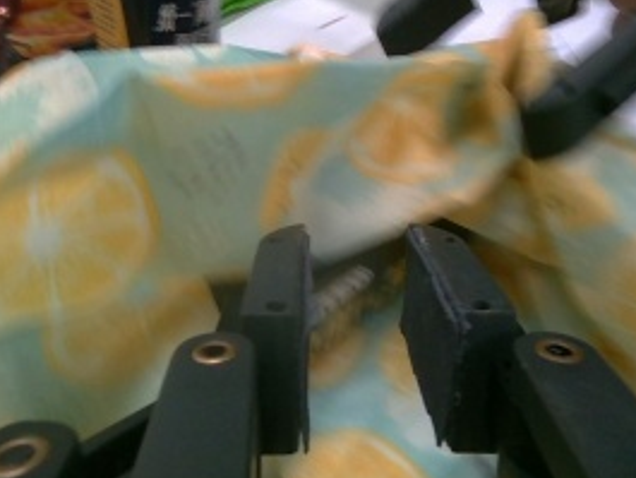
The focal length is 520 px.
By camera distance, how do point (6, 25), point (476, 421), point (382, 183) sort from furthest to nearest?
point (6, 25)
point (382, 183)
point (476, 421)

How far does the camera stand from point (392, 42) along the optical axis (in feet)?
0.617

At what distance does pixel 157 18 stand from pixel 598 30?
0.379 m

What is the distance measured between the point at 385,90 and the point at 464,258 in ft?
0.226

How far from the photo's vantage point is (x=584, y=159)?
6.36 inches

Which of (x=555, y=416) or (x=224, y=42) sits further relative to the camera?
(x=224, y=42)

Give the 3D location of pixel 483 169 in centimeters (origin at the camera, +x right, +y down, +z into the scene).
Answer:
(4.9, -2.1, 15.6)

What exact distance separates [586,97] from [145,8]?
0.503 feet

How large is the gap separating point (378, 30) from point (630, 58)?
0.084 metres

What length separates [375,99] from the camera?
0.470ft

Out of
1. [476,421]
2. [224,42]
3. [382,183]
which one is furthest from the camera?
[224,42]

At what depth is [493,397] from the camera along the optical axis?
7.8cm

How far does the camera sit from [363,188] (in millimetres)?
149

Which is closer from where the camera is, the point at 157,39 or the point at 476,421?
the point at 476,421

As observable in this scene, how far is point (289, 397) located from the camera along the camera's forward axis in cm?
7.4

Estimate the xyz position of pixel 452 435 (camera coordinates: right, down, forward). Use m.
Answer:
(0.021, 0.030, 0.080)

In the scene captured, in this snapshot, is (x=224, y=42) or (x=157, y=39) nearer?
(x=157, y=39)

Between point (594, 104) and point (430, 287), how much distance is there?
8.4cm

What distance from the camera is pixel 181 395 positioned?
0.061 m

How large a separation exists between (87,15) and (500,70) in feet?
0.719

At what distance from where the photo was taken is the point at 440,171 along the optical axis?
153mm

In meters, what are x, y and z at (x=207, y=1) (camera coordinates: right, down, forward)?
(-0.044, -0.094, 0.205)

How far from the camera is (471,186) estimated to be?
0.154m
